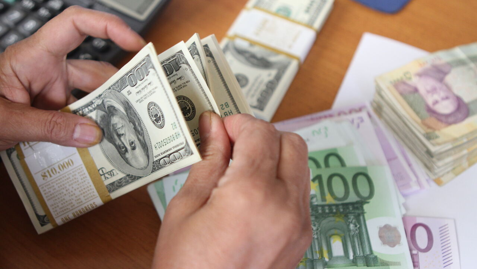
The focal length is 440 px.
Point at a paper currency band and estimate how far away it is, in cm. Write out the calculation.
Pixel: (88, 169)
Opposite edges: (25, 174), (104, 184)
Apparent size = sqrt((104 - 25)**2 + (184 - 174)**2) = 80 px
Actual size ~ 4.5 cm
Depth = focal length * actual size / apparent size = 440 * 4.5 / 80 = 24.8 cm
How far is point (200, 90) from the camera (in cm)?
22.0
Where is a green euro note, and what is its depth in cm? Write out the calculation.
Pixel: (336, 157)
Opposite edges: (308, 158), (363, 156)
Apparent size = sqrt((363 - 308)**2 + (158 - 156)**2) = 55 px
Actual size ~ 3.5 cm
Depth = focal length * actual size / apparent size = 440 * 3.5 / 55 = 28.0 cm
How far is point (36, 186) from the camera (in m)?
0.256
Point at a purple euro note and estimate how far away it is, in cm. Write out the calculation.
Pixel: (386, 145)
Opposite edges: (274, 122), (420, 187)
Apparent size = sqrt((420 - 274)**2 + (187 - 122)**2) = 160 px
Actual size ~ 10.5 cm
Depth = focal length * actual size / apparent size = 440 * 10.5 / 160 = 28.9 cm
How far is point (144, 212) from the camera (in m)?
0.261
